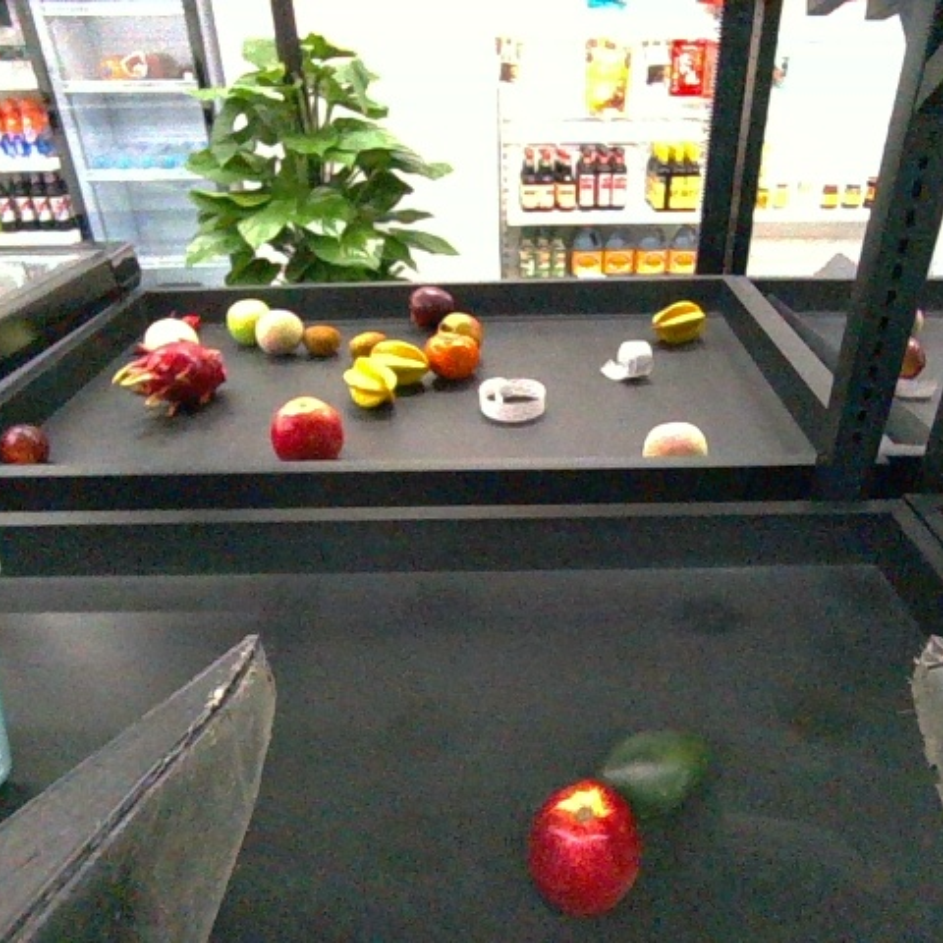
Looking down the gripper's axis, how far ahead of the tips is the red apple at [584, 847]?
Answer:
Roughly 9.3 inches ahead of the tips.
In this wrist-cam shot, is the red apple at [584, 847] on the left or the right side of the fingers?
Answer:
My answer: right.
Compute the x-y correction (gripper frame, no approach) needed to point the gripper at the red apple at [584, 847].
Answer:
You'd move 1.5 inches to the right and 15.0 inches down.
